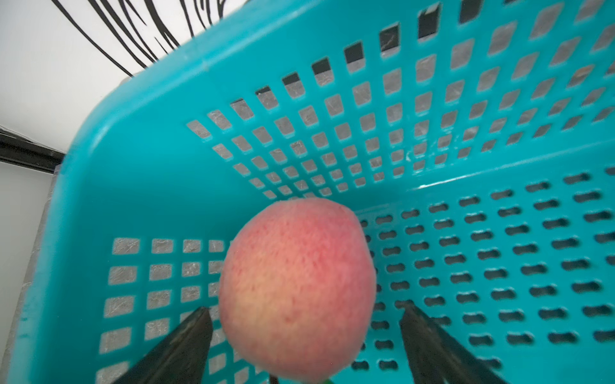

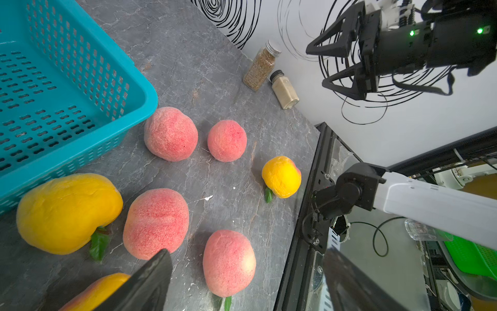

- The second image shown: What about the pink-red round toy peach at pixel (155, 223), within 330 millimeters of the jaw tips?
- Yes
